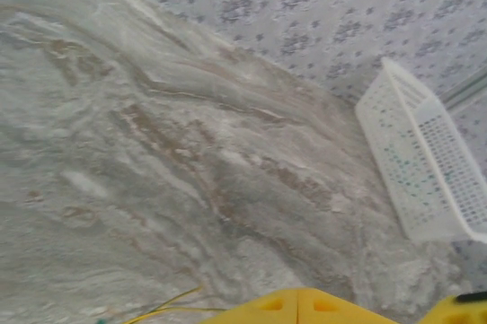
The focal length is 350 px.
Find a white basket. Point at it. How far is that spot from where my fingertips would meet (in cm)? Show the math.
Where the fingertips would meet: at (296, 308), depth ≈ 9.3 cm
White basket: at (442, 197), depth ≈ 50.3 cm
Ahead = object depth − fingertip depth = 50.3 − 9.3 = 41.0 cm
Right of the fingertips ≈ 21.4 cm
Down from the fingertips ≈ -0.4 cm
Total distance = √(ahead² + right² + down²) = √(41.0² + 21.4² + (-0.4)²) = 46.3 cm
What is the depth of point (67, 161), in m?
0.253
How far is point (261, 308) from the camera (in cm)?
7.8
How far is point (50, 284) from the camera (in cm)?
21.0
